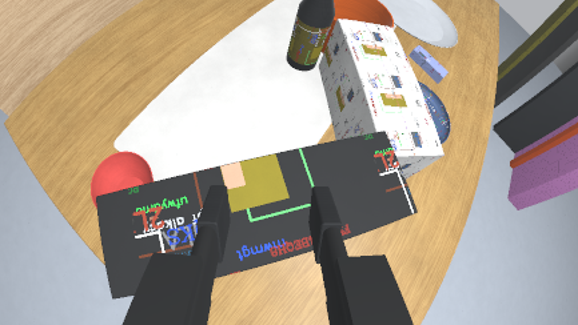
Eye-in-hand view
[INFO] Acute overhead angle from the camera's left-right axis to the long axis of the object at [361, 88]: 83°
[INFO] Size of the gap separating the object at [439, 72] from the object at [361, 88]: 5.1 inches
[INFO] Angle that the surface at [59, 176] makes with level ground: 0°
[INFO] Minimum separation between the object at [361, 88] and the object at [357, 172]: 0.4 inches
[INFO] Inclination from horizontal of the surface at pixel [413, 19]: 0°
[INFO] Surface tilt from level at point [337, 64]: 90°
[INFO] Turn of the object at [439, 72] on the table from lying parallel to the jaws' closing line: 47°
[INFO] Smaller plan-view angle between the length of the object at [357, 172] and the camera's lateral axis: 18°
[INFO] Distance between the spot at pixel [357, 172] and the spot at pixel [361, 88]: 5.0 inches
